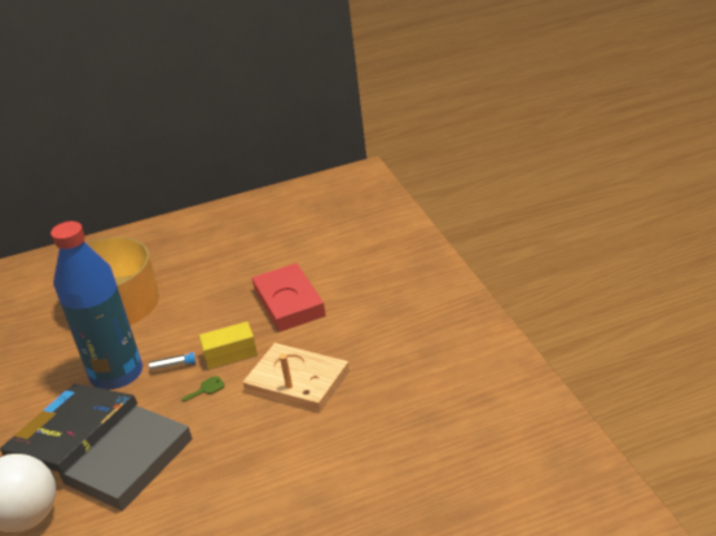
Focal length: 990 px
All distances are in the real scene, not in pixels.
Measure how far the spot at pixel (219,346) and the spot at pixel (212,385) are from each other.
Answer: 4 cm.
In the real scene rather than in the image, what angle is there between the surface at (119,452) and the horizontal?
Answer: 0°.
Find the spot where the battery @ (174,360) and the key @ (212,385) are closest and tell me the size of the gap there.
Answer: 3 cm.
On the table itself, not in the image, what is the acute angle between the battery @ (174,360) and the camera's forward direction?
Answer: 83°.
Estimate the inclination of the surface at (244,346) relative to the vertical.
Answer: 1°.
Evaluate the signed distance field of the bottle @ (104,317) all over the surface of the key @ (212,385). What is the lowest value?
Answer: 7 cm.
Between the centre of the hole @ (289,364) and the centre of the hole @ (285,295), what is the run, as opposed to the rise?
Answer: 12 cm.
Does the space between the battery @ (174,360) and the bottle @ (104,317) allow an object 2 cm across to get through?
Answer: No.
